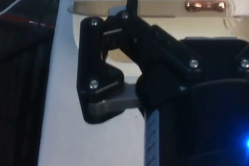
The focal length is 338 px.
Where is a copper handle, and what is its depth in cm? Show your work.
Position in the image: (206, 5)
Edges: (185, 6), (226, 6)
Size in pixels = 226 - 185 = 41 px
Real size ≈ 4.3 cm
Distance = focal length · real size / size in pixels = 338 · 4.3 / 41 = 35.4 cm
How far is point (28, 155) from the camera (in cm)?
156.3
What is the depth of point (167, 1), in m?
0.359
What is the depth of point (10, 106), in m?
1.537
